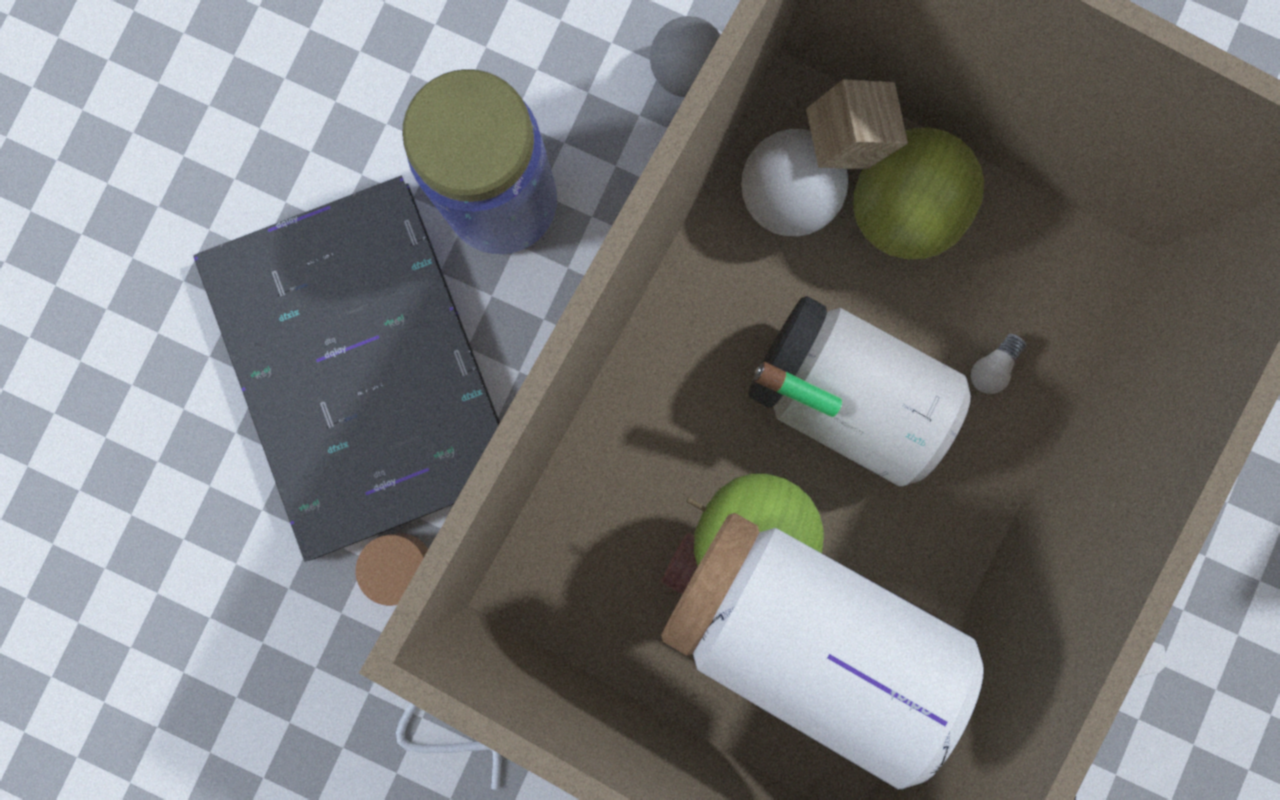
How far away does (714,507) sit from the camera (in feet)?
1.519

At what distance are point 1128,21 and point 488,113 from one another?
0.271 m

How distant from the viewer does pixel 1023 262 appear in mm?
555

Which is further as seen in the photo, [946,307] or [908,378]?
[946,307]

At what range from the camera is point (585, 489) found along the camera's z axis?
0.545 m

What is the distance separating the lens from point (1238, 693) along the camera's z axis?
1.771ft

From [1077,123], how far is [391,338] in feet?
1.211

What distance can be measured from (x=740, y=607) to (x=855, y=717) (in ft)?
0.196

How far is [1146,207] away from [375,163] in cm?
42.3

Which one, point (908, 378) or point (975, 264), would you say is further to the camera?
point (975, 264)

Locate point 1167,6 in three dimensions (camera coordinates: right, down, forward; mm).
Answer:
(307, -229, 569)

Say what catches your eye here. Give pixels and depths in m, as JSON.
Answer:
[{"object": "block", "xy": [856, 124], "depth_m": 0.472}]

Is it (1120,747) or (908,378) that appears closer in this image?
(908,378)

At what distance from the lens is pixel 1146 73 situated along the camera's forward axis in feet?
1.360

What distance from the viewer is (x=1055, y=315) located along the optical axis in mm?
553

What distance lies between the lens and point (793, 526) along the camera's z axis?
44.7 cm

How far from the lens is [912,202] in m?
0.492

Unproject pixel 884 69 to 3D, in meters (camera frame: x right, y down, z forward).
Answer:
(0.131, -0.177, 0.524)
